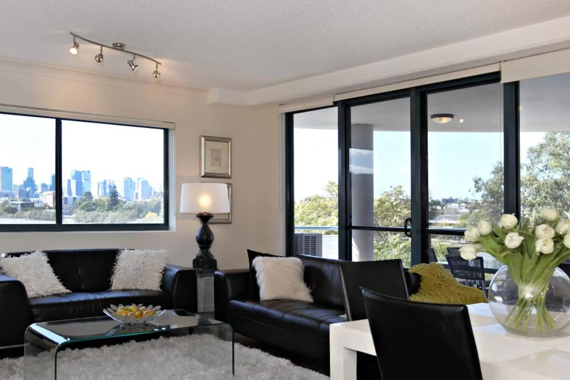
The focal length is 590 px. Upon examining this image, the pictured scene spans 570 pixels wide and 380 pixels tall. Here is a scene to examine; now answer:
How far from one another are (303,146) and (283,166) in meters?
0.34

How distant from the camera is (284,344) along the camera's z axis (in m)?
4.38

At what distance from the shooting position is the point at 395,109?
6.00m

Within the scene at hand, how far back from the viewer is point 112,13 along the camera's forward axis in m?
4.12

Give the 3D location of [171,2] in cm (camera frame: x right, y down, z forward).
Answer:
(-75, -123, 391)

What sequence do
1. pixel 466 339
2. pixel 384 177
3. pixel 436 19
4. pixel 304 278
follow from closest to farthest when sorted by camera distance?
1. pixel 466 339
2. pixel 436 19
3. pixel 304 278
4. pixel 384 177

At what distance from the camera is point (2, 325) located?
4.33 meters

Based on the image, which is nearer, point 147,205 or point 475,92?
point 475,92

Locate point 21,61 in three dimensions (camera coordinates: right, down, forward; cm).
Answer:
(-245, -120, 544)

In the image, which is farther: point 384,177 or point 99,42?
point 384,177

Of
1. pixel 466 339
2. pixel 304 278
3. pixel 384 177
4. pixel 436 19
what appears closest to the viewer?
pixel 466 339

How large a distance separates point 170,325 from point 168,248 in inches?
104

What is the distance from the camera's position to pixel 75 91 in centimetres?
587

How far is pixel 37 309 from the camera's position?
4.58 metres

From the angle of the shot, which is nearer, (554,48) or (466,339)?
(466,339)

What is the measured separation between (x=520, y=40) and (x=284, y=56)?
1.93 meters

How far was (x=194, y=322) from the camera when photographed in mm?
4037

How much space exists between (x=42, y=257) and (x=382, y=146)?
136 inches

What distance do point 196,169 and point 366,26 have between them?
2974 mm

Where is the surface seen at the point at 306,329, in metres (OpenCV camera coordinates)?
(0.15, 0.99, 4.16)

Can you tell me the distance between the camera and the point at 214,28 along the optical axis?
4457 mm

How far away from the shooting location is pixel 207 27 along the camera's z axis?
443cm

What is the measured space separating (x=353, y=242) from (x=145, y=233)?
2256 mm
